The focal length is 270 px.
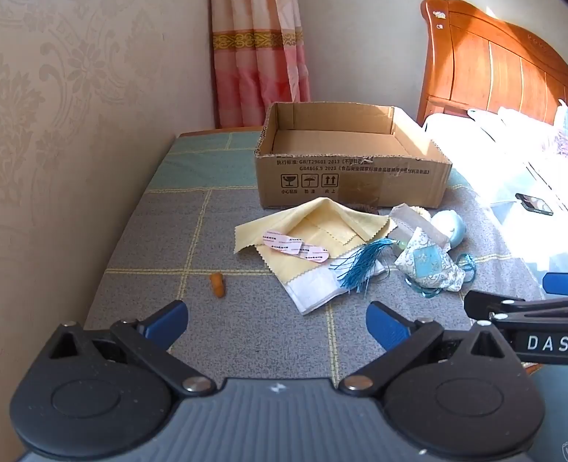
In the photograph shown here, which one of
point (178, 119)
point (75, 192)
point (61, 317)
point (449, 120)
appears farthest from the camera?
point (449, 120)

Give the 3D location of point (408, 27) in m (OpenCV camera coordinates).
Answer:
(0.601, -0.973, 0.936)

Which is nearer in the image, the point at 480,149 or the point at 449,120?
the point at 480,149

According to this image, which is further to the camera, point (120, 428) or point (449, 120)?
point (449, 120)

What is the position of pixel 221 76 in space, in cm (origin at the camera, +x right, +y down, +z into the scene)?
(-20.4, -51.7, 79.2)

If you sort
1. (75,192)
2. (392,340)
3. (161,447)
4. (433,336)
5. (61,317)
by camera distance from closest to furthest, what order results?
(161,447) → (433,336) → (392,340) → (61,317) → (75,192)

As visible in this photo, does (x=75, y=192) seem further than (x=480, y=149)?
No

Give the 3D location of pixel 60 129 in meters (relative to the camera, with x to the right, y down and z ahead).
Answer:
(-0.243, -0.114, 0.209)

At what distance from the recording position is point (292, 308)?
24.9cm

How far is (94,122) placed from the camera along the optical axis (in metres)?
0.272

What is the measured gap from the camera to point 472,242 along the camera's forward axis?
12.02 inches

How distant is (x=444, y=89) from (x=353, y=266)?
1.201 meters

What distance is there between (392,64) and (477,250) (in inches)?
46.58

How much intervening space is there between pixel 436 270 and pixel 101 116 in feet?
1.459

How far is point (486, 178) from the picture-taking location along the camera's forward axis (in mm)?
705

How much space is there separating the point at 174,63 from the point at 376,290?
601mm

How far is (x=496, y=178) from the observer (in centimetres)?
66.0

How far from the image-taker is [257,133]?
534 mm

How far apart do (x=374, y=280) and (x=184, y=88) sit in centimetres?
61.2

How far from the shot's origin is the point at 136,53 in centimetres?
33.5

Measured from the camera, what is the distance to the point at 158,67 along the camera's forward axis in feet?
1.389

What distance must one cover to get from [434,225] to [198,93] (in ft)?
2.267

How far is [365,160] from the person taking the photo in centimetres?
29.8
